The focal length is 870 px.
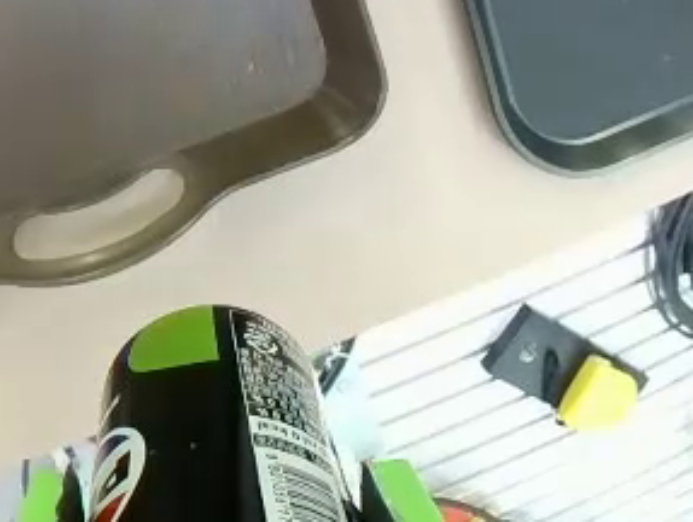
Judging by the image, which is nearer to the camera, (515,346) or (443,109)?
(443,109)

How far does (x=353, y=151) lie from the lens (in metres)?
0.417

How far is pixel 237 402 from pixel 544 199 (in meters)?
0.337

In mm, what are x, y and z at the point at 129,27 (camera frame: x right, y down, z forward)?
(-93, -103, 363)

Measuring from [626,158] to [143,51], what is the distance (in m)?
0.251

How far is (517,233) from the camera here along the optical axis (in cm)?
46.2

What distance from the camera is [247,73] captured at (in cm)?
38.6

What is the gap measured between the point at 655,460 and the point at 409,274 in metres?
0.468

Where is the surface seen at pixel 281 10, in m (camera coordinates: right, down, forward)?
(-0.027, -0.112, 0.378)

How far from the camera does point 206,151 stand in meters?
0.392

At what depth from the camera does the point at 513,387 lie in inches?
27.28

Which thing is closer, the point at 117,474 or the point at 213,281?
the point at 117,474

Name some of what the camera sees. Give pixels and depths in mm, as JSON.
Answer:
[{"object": "dark can", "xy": [223, 482], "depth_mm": 127}]

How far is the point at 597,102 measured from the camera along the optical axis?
44.0 centimetres

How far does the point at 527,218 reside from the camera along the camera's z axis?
460 millimetres

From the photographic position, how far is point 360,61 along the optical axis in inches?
15.02

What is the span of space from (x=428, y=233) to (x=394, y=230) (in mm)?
19

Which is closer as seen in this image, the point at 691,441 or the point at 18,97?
the point at 18,97
